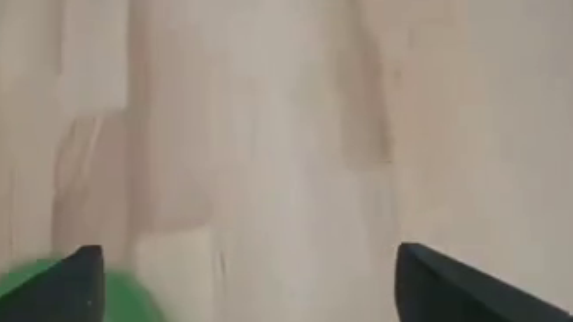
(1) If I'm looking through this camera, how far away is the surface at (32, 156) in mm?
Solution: Roughly 323 mm
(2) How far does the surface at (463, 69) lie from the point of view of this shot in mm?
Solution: Roughly 294 mm
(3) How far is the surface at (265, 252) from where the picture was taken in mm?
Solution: Roughly 277 mm
